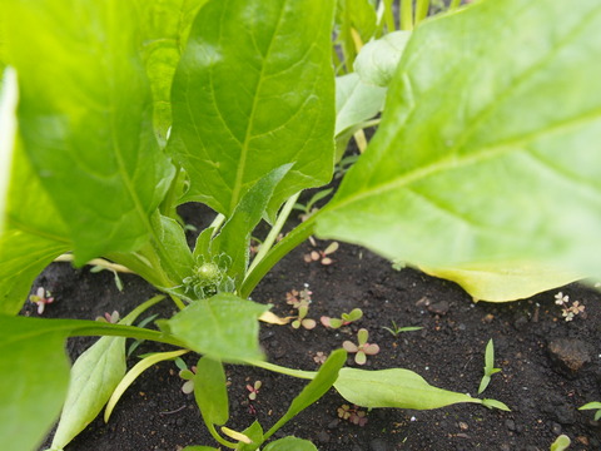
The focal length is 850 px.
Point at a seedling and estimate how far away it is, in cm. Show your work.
Pixel: (488, 366)
Edges: (480, 393), (491, 338)
Size in pixels = √((491 - 480)² + (393 - 338)²) = 56 px
Actual size ≈ 2.7 cm
Distance from the camera = focal length × actual size / size in pixels = 850 × 2.7 / 56 = 41.0 cm
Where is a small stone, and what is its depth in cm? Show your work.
Pixel: (569, 355)
Edges: (547, 346), (587, 362)
Size in pixels = √((587 - 547)² + (362 - 346)²) = 43 px
Actual size ≈ 2.0 cm
Distance from the camera = focal length × actual size / size in pixels = 850 × 2.0 / 43 = 39.5 cm
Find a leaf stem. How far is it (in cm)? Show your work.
Pixel: (277, 254)
Edges: (241, 291), (318, 213)
Size in pixels = √((318 - 241)² + (291 - 213)²) = 110 px
Actual size ≈ 4.9 cm
Distance from the camera = focal length × actual size / size in pixels = 850 × 4.9 / 110 = 37.9 cm
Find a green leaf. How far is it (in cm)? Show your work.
Pixel: (393, 390)
Edges: (336, 382), (481, 401)
Size in pixels = √((481 - 336)² + (401 - 382)²) = 146 px
Actual size ≈ 6.4 cm
Distance from the camera = focal length × actual size / size in pixels = 850 × 6.4 / 146 = 37.3 cm
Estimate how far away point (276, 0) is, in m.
0.321
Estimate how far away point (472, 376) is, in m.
0.408
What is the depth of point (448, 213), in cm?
28.5
